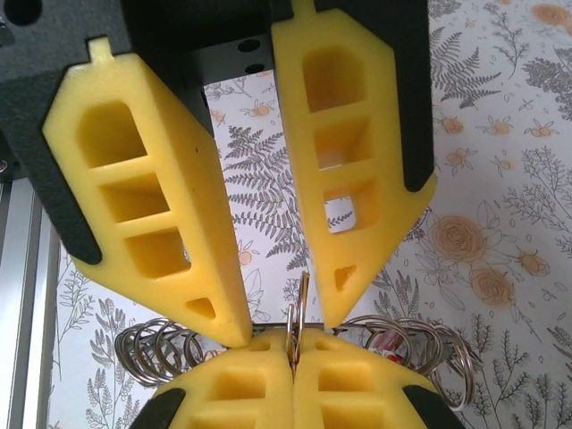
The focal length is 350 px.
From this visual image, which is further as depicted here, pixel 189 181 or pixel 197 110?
pixel 197 110

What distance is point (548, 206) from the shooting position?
0.914ft

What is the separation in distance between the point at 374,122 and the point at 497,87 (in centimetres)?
35.9

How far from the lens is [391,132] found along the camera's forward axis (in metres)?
0.065

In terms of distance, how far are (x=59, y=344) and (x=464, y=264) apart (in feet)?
0.981

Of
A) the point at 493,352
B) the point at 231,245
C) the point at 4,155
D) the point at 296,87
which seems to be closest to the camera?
the point at 296,87

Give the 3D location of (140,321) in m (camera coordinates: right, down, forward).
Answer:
(-0.106, 0.077, 0.249)

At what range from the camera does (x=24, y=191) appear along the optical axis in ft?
1.024

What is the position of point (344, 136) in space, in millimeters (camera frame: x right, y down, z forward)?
(11, -16, 70)

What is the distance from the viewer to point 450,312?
24.3 centimetres

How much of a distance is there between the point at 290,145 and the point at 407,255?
221 mm

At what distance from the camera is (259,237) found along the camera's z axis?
27.8 cm

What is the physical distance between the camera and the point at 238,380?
2.79 inches

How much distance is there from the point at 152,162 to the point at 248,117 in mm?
291

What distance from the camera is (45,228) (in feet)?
0.961

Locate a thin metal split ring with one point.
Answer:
(304, 299)

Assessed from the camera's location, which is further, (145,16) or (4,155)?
(4,155)

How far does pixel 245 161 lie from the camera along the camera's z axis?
1.034 ft
